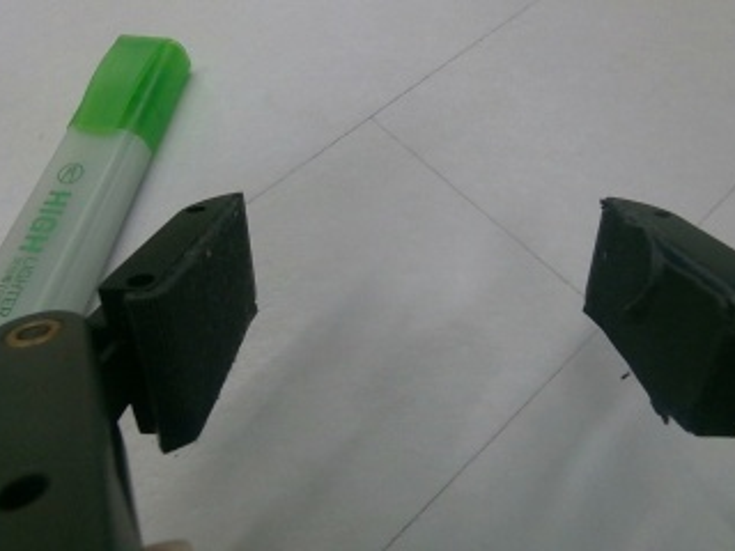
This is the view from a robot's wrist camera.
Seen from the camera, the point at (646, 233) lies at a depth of 0.074 m.
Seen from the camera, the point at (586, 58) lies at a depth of 0.163 m.
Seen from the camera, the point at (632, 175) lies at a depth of 0.142 m.
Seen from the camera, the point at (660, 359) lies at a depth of 0.076 m.
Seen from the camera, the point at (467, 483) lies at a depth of 0.111 m.
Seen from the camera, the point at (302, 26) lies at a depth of 0.180 m.
